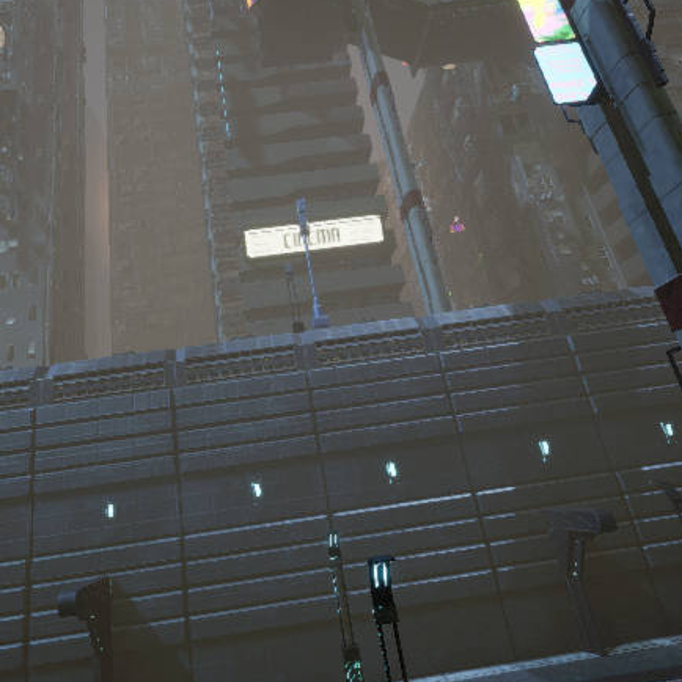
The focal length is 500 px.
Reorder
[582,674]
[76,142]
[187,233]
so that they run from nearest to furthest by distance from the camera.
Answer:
[582,674] < [76,142] < [187,233]

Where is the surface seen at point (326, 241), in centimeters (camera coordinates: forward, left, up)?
(3714, 126, 750)

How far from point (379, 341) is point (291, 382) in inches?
182

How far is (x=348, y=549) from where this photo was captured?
67.7 feet

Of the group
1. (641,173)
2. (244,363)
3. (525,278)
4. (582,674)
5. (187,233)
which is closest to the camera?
(641,173)

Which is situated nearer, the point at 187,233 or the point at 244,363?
the point at 244,363

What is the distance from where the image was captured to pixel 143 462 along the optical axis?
20504 mm

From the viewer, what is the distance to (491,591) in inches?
824

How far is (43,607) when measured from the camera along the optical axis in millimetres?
18573

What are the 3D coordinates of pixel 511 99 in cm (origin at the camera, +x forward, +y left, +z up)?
(4311, -1404, 2036)

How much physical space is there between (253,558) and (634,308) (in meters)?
20.9

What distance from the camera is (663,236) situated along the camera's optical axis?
12.8 meters

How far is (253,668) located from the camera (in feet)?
63.0

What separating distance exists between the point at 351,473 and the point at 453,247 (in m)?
38.1

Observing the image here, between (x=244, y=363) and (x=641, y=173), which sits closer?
(x=641, y=173)

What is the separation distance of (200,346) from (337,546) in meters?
11.4

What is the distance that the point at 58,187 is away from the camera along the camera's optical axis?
137 feet

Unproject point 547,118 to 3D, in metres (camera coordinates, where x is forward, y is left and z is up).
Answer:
(44.65, -17.44, 19.24)

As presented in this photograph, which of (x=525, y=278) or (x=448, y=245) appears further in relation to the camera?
(x=448, y=245)

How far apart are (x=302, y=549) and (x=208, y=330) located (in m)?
45.9

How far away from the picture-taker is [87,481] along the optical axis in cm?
1999

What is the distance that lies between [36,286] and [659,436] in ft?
132

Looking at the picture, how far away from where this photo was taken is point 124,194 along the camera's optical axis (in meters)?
67.0
